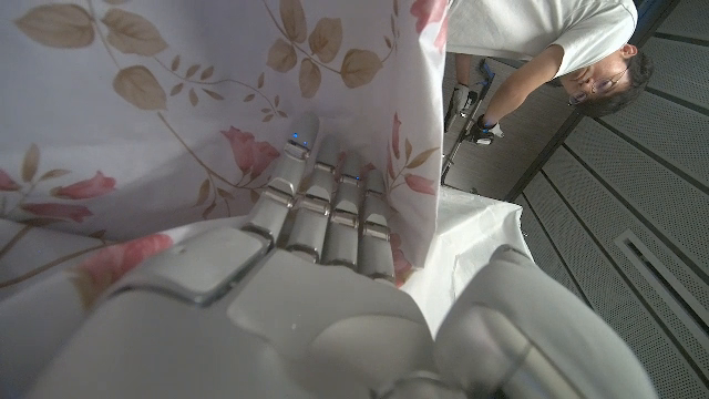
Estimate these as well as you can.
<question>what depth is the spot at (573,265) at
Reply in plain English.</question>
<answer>I'd say 1.33 m.</answer>
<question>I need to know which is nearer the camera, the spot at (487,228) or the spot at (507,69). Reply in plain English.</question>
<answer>The spot at (487,228).</answer>
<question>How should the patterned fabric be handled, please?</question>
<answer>Grip it gently and move it slowly so that it doesn't snag or tear.</answer>
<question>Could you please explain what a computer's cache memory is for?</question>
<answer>Cache memory keeps frequently used data close to the processor so it can be accessed more quickly.</answer>
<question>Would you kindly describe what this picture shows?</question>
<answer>A pale robotic hand with jointed fingers reaches against a white floral fabric, while a person in a white shirt and glasses appears sideways in the background near a grey perforated wall.</answer>
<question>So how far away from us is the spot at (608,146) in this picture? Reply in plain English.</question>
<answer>1.39 m or so.</answer>
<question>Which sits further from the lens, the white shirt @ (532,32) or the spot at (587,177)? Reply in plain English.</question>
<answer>It's the spot at (587,177).</answer>
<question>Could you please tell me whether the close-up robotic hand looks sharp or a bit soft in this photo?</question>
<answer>A bit soft, especially nearest the camera.</answer>
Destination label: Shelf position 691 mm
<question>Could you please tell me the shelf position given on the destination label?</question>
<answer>The shelf position given is 691 mm.</answer>
